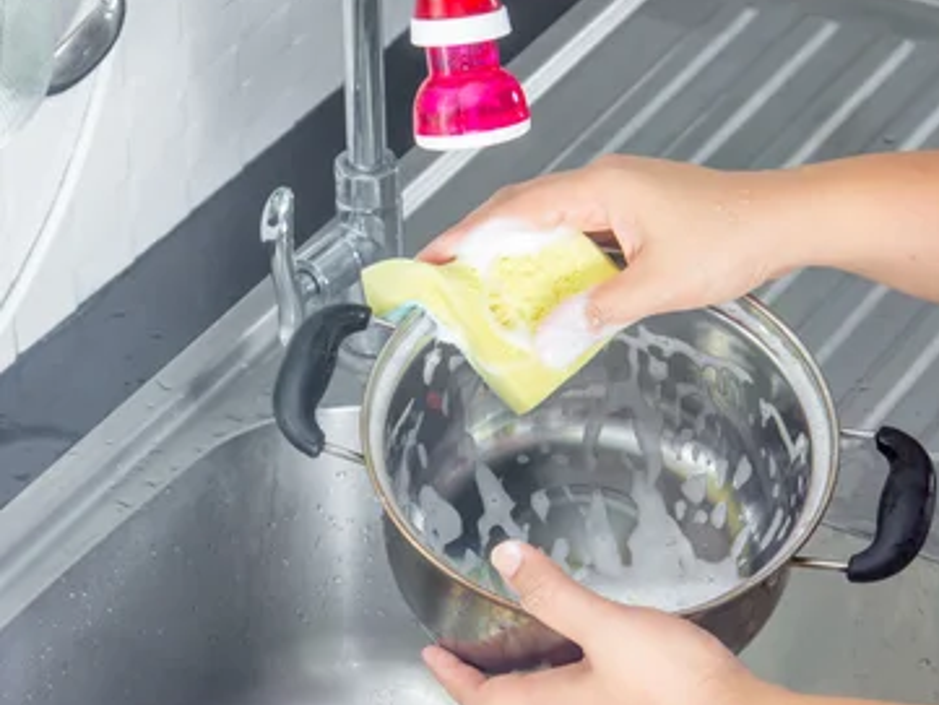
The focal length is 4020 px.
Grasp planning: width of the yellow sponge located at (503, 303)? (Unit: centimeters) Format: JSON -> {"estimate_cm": 7.2}
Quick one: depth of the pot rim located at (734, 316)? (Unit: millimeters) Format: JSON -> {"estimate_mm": 1841}
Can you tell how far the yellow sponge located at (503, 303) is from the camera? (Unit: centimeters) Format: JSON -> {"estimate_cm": 179.9}
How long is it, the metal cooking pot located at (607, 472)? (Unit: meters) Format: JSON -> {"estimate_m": 0.297}
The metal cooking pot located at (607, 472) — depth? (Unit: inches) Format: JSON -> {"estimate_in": 74.9}
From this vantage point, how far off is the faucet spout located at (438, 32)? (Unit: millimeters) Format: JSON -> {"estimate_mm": 1707}
